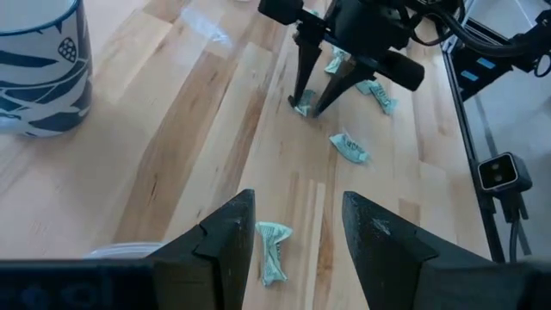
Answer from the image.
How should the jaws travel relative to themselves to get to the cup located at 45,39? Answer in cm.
left by 13.6cm / up by 6.5cm / forward by 6.5cm
